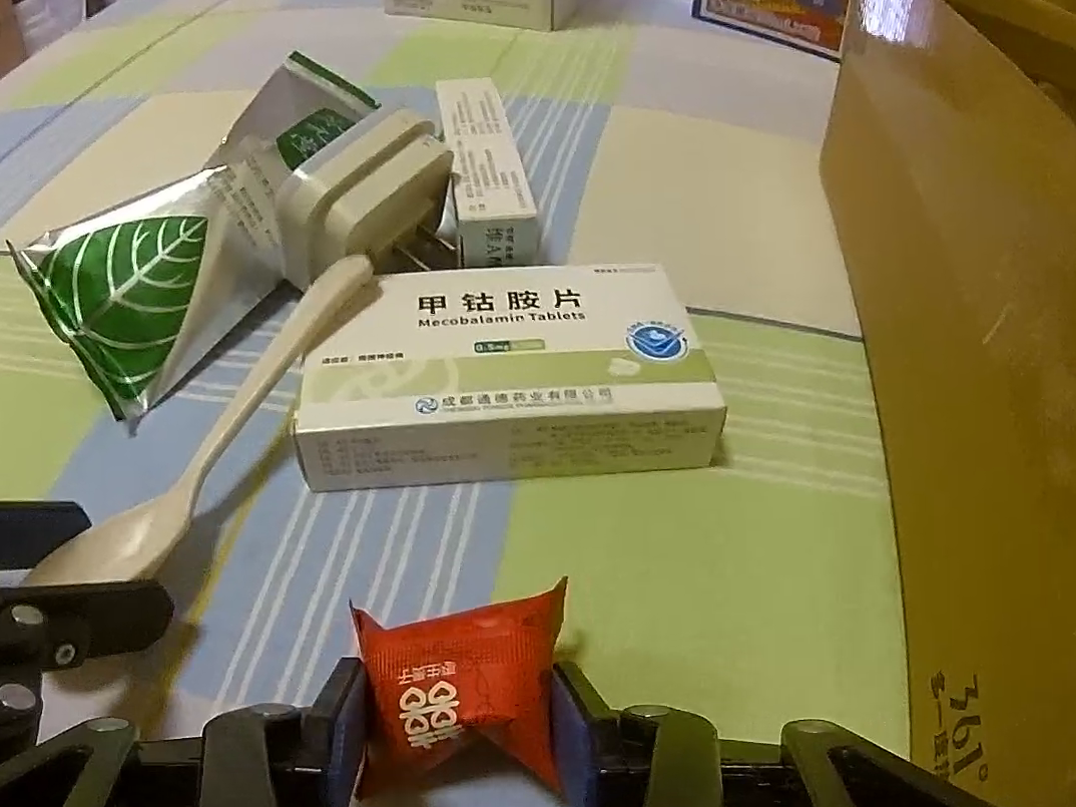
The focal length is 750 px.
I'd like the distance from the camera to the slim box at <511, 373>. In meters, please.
Close to 0.207m.
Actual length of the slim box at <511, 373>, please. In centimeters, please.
Around 11.8cm, longest side.
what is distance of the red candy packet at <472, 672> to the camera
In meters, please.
Around 0.132m.
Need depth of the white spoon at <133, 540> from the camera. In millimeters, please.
179mm or so.
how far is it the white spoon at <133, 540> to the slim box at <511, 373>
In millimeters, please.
About 111mm.
